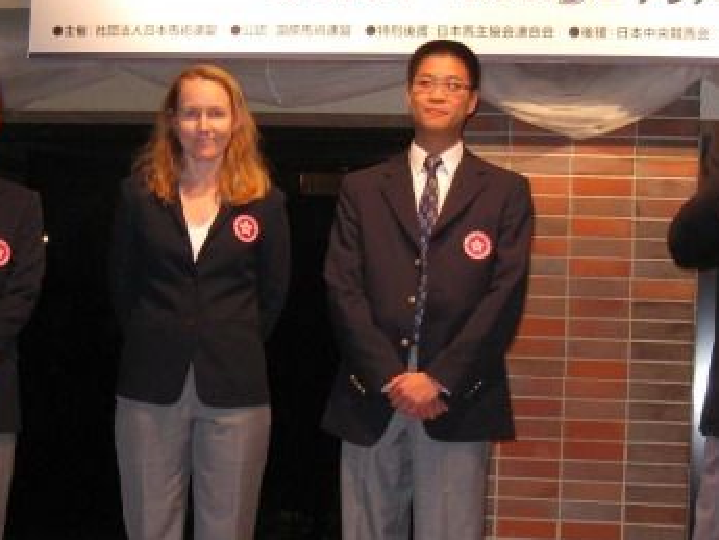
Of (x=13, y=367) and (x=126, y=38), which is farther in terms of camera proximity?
(x=126, y=38)

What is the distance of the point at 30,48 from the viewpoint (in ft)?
15.1

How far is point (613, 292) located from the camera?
4626mm

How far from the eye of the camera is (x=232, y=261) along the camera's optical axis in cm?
358

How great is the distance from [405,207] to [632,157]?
4.71ft

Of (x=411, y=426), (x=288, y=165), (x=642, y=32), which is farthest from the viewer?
(x=288, y=165)

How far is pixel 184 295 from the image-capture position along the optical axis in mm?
3567

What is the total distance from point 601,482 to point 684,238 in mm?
1805

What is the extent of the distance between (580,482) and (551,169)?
3.54 ft

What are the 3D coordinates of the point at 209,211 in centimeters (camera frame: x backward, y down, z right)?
(-364, -15, -40)

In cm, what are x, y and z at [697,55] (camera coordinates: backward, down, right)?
(-421, -66, 105)

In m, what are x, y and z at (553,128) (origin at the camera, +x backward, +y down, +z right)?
(-4.52, -0.47, 0.64)

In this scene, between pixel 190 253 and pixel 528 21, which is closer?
pixel 190 253

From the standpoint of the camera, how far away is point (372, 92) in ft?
15.4

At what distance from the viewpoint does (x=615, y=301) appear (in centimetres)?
462

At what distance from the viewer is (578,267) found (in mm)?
4655

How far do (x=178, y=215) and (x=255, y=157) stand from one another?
27 centimetres

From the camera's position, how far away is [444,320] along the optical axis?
3373mm

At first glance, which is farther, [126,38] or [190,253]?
[126,38]

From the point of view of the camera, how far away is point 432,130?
345 centimetres

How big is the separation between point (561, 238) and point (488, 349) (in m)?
1.39

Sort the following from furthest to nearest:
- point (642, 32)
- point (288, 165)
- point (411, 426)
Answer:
point (288, 165), point (642, 32), point (411, 426)

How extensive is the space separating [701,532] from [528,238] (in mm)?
900
